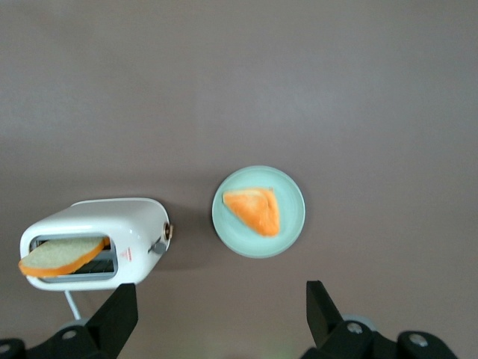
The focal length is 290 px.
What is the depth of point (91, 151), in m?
0.638
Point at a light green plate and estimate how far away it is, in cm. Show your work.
Pixel: (241, 239)
Opposite edges: (212, 212), (305, 212)
Span in pixels = 305 − 212 = 93 px
Actual span ≈ 20.5 cm
Distance = focal length × actual span ÷ span in pixels = 290 × 20.5 ÷ 93 = 63.9 cm
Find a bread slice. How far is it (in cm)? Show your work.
Pixel: (255, 205)
Opposite edges: (232, 212), (278, 212)
Span in pixels = 278 − 232 = 46 px
Actual span ≈ 10.1 cm
Distance = focal length × actual span ÷ span in pixels = 290 × 10.1 ÷ 46 = 63.7 cm
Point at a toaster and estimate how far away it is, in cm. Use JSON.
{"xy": [135, 224], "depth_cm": 50.3}
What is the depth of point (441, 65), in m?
0.596
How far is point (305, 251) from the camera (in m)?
0.666
